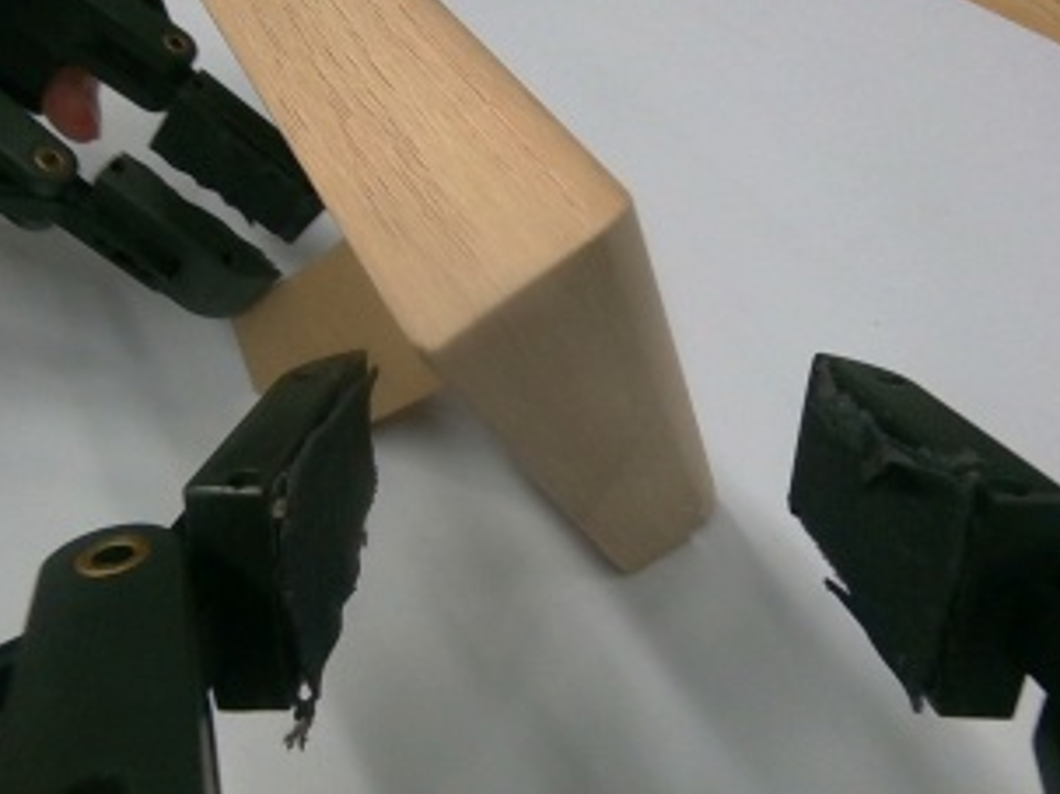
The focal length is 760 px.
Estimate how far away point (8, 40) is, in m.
0.168
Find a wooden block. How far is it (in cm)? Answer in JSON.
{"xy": [481, 211], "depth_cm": 8.5}
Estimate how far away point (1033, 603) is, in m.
0.070
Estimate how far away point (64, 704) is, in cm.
5.2
